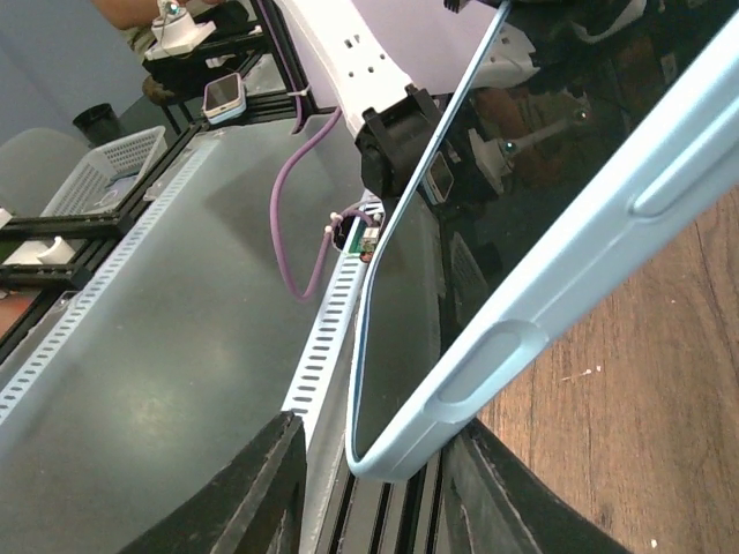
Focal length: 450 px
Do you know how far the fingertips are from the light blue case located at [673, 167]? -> Approximately 0.073 meters.
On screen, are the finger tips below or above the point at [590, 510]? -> Above.
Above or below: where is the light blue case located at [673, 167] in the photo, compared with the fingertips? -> Above.
